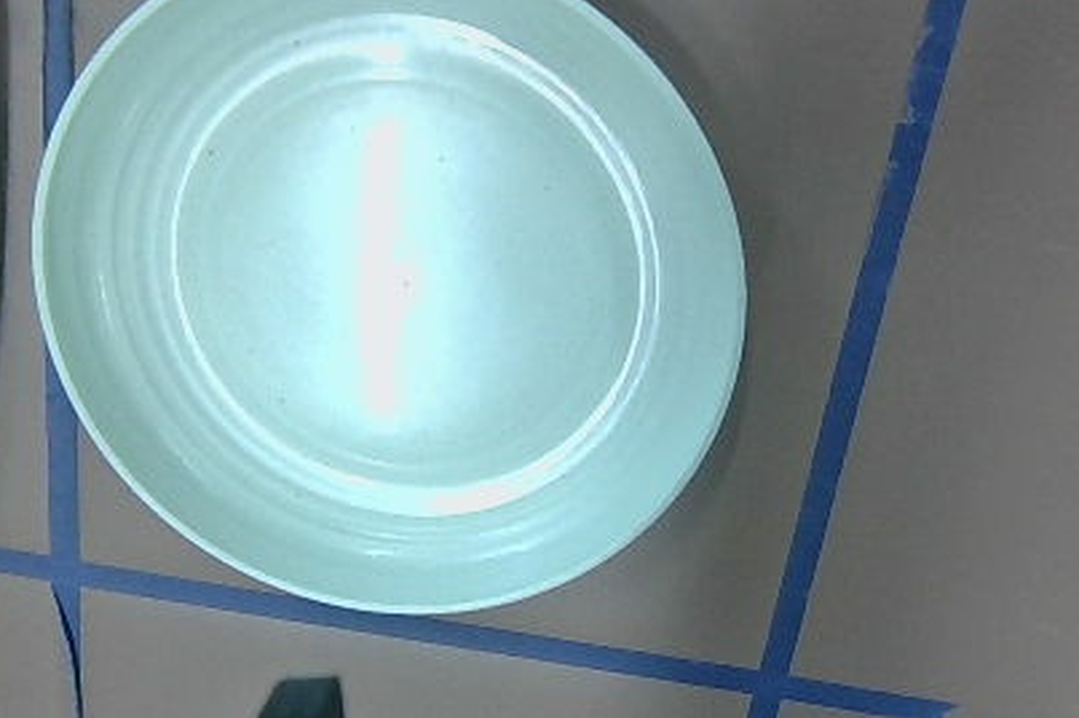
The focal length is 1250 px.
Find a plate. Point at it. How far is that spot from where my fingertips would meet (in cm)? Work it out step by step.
Where the fingertips would meet: at (718, 705), depth: about 15.9 cm
Plate: at (389, 274), depth: about 36.6 cm
Ahead = object depth - fingertip depth = 36.6 - 15.9 = 20.7 cm
Right of the fingertips: about -8.1 cm
Down from the fingertips: about -7.6 cm
Distance = sqrt(ahead^2 + right^2 + down^2) = sqrt(20.7^2 + (-8.1)^2 + (-7.6)^2) = 23.5 cm
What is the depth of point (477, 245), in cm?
36.2
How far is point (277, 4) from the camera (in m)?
0.33
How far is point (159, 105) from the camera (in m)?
0.34
